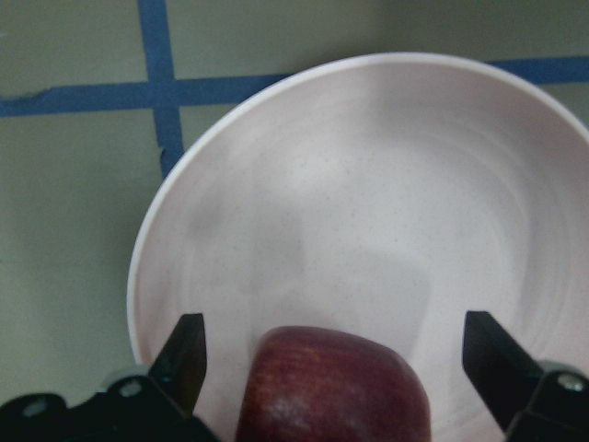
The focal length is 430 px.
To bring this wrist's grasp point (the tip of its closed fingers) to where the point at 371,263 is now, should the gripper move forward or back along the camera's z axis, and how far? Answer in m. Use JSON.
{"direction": "forward", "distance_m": 0.024}

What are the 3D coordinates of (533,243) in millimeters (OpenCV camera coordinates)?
(96, 10, 179)

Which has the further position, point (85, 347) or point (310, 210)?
point (85, 347)

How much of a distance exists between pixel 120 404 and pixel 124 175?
0.331 ft

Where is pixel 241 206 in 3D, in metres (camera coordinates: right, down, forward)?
(-0.024, -0.005, 0.170)

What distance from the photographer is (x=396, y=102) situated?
5.99 inches

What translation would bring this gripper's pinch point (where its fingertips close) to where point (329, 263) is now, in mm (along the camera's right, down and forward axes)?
(0, -20, 23)

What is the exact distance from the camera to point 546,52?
0.16 metres

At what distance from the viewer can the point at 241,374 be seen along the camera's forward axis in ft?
0.64

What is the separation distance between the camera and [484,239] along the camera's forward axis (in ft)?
0.59

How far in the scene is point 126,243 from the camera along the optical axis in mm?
180

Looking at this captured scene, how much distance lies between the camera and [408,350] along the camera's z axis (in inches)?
7.80

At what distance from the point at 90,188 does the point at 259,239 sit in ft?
0.23

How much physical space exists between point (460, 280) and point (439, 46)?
97 millimetres

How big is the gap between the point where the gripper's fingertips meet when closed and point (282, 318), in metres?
0.04

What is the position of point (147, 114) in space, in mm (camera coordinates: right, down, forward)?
(-58, -40, 163)

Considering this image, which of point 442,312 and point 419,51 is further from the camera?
point 442,312

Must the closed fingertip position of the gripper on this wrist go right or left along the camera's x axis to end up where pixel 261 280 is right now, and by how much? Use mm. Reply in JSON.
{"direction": "left", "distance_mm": 28}

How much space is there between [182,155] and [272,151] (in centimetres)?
3.7

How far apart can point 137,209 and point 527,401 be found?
0.15 m

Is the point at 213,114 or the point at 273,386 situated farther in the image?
the point at 213,114

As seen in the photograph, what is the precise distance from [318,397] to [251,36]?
0.12 metres

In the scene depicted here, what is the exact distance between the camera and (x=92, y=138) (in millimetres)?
165

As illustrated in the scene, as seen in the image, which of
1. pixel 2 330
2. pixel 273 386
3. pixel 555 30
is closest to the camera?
pixel 273 386

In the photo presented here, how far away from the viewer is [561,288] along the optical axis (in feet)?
0.59

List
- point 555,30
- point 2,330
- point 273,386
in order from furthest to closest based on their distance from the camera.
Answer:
point 2,330, point 555,30, point 273,386

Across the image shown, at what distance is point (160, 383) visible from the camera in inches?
4.27
